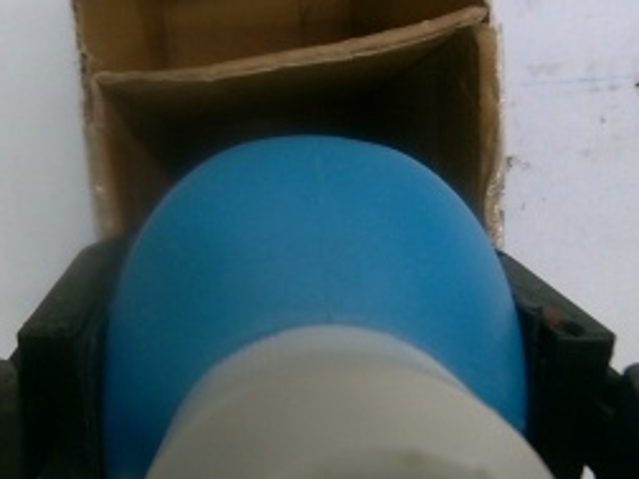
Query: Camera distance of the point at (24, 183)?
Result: 28.7 cm
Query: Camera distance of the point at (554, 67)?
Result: 30.9 cm
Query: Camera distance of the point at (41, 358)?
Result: 6.8 cm
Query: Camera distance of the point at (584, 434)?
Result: 8.0 cm
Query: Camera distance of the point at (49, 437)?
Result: 7.0 cm
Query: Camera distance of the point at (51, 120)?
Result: 28.5 cm
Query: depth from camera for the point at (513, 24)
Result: 30.5 cm
